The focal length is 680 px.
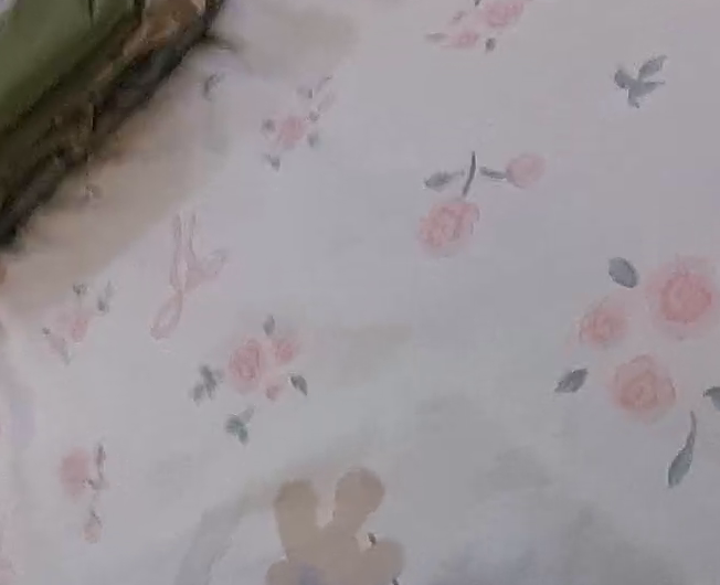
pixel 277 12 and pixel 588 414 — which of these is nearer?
pixel 588 414

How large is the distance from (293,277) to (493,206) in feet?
0.25

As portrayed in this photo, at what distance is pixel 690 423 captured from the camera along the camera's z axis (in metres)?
0.14

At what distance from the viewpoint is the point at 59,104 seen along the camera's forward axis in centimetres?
33.5

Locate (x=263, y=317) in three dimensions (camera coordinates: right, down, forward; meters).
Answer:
(-0.035, 0.008, 0.243)

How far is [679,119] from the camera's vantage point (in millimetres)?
179

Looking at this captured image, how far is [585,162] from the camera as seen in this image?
19.0cm

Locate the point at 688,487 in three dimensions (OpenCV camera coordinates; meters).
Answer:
(0.075, 0.040, 0.137)

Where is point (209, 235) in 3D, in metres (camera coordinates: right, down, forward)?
(-0.063, -0.026, 0.284)

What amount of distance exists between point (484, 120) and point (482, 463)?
0.373 feet

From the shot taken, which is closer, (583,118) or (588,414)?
(588,414)

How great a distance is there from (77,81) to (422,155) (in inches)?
8.11

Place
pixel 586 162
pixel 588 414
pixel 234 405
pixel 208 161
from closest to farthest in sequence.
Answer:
pixel 588 414
pixel 586 162
pixel 234 405
pixel 208 161

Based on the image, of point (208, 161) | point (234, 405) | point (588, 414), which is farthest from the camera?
point (208, 161)

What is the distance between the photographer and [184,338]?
26.6cm

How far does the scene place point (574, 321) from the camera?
0.17m

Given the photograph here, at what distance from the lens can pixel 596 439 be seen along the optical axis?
0.509 ft

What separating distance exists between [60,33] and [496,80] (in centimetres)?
21.1

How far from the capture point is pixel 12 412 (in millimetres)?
329

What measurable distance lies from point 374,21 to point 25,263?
0.24m

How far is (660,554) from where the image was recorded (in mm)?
134

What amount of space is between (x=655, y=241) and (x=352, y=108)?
0.14m

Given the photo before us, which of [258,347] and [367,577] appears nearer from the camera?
[367,577]
